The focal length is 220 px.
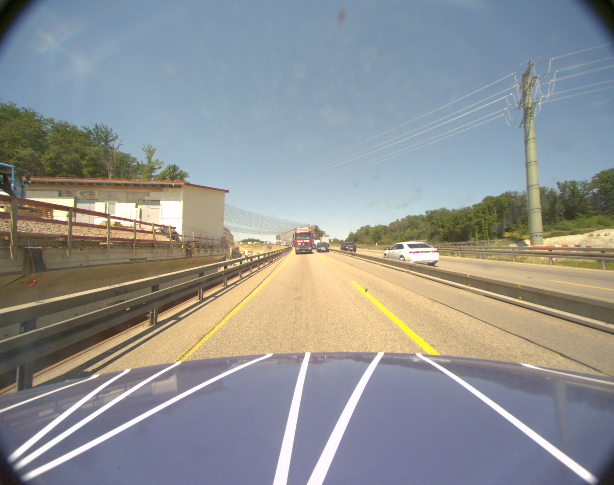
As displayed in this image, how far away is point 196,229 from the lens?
19.9m

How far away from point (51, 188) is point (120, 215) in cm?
592

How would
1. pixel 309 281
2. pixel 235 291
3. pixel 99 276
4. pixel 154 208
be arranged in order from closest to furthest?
1. pixel 235 291
2. pixel 309 281
3. pixel 99 276
4. pixel 154 208

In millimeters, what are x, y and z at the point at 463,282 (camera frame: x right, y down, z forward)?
(4623, 1109, 6411)

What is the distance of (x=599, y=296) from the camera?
18.8 ft

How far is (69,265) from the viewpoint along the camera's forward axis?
8385mm

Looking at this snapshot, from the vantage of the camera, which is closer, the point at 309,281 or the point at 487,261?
the point at 309,281

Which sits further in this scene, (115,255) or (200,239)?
(200,239)

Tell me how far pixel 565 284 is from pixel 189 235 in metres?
22.1

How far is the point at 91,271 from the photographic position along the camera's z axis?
9.31 m

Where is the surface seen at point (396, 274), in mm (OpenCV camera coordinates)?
(4283, 1437, 10408)

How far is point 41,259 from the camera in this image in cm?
730

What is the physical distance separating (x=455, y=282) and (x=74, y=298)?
15.4m

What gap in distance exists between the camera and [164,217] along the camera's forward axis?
17240mm

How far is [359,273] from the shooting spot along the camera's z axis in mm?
11185

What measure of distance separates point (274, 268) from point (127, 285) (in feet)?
28.1

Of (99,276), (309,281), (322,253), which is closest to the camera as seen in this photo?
(309,281)

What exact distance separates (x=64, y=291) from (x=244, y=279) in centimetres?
742

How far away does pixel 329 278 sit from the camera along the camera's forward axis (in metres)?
10.0

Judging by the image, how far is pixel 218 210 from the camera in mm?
25623

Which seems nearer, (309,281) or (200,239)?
(309,281)

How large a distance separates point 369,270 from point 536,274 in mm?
6902

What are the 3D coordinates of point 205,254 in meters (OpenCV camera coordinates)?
(-9.82, 0.90, 20.72)
